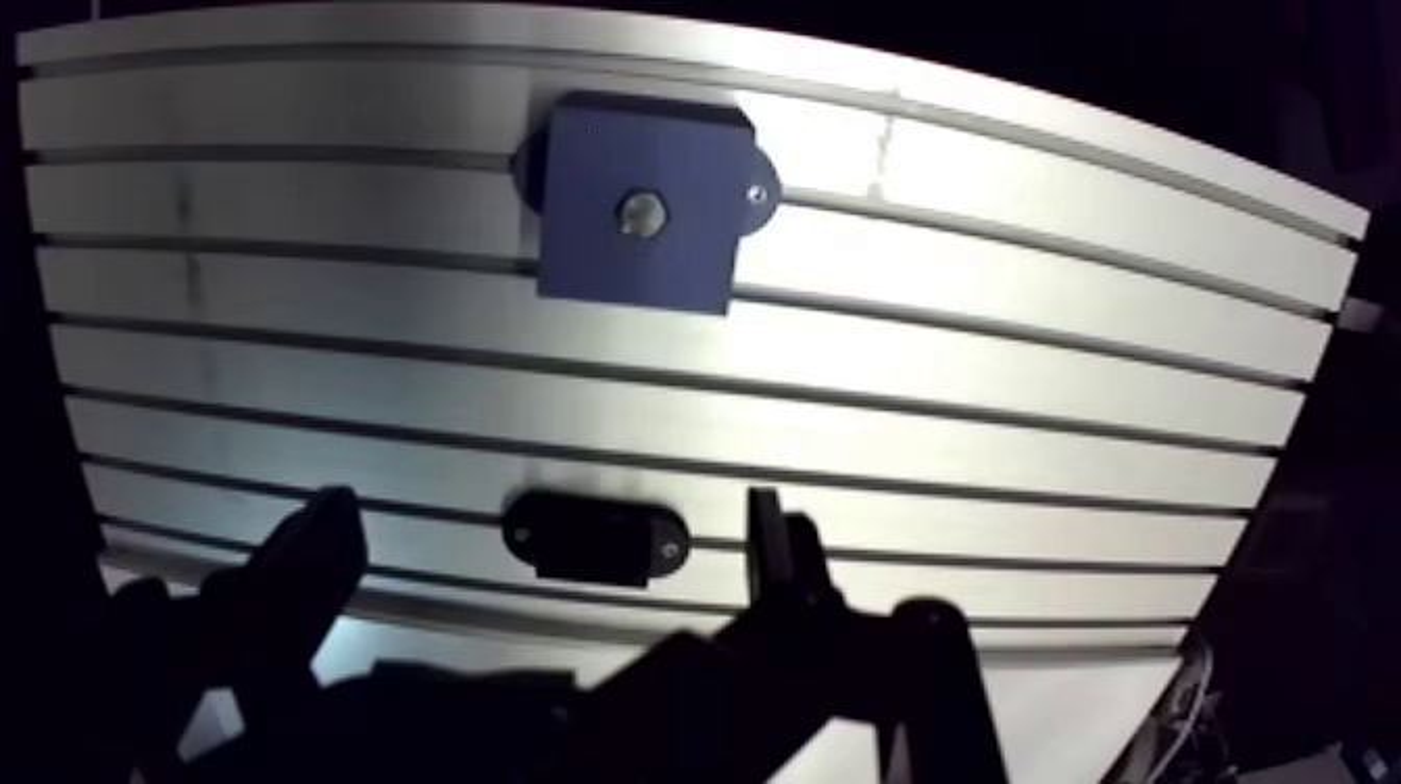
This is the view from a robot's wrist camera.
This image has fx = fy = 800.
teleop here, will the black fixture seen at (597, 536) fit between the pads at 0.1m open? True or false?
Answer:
true
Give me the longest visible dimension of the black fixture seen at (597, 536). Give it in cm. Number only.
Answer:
10.5
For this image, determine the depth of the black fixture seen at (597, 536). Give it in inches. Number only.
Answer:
16.9
